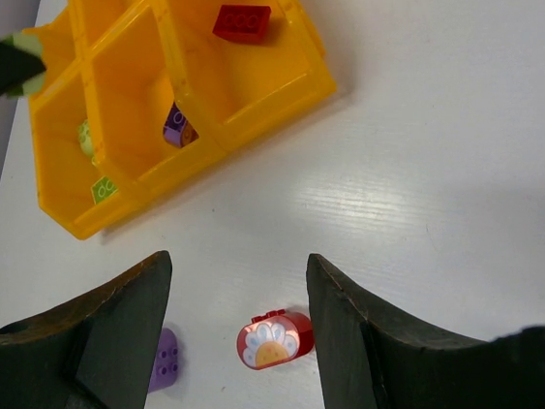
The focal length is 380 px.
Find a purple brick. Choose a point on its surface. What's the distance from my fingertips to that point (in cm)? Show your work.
Where the fingertips would meet: at (237, 261), depth ~ 14.9 cm
Purple brick: at (163, 359), depth ~ 39.1 cm
Ahead = object depth - fingertip depth = 39.1 - 14.9 = 24.2 cm
Right of the fingertips ~ -8.5 cm
Down from the fingertips ~ 13.1 cm
Straight-line distance = sqrt(ahead**2 + right**2 + down**2) = sqrt(24.2**2 + (-8.5)**2 + 13.1**2) = 28.8 cm
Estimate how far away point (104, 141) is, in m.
0.399
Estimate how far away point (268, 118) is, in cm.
34.6
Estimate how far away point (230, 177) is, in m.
0.403
